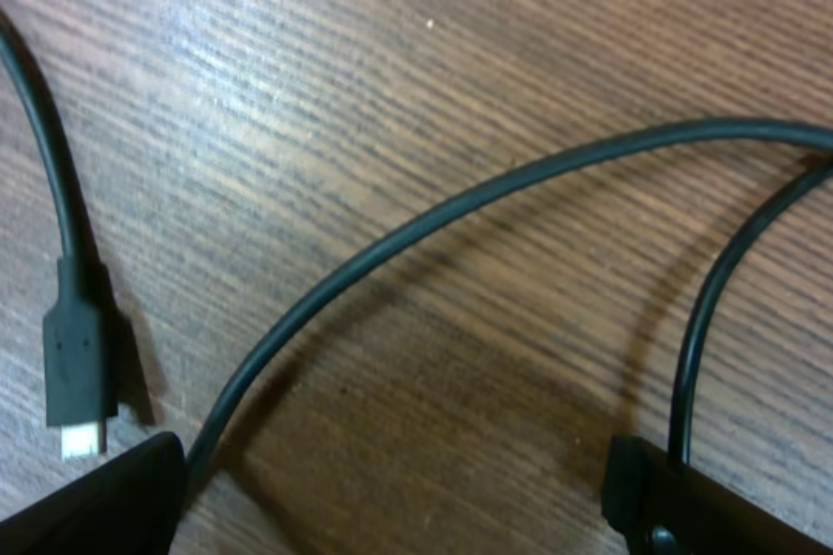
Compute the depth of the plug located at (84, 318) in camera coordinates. It's roughly 9.9 cm from the lens.
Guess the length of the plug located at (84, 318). I make the plug located at (84, 318) about 3.9 cm.
